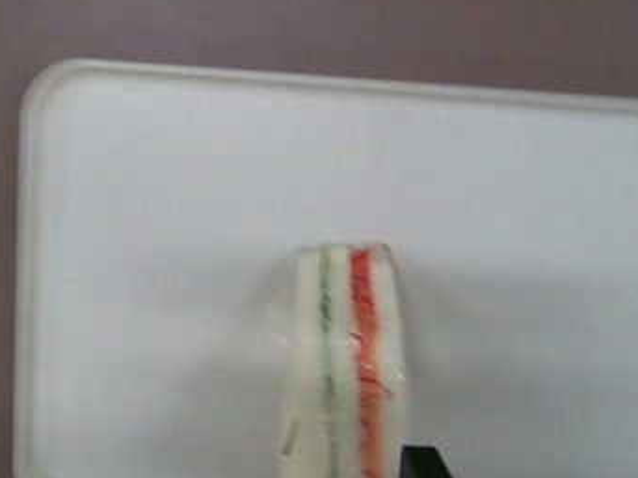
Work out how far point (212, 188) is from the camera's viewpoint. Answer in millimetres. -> Around 389mm.
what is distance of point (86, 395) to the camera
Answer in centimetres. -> Around 40.5cm.
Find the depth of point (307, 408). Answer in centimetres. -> Around 35.6cm.
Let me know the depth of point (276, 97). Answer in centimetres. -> Around 38.2cm.
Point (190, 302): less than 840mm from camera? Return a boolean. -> True
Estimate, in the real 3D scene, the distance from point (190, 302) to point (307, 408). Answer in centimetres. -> Around 9.2cm.
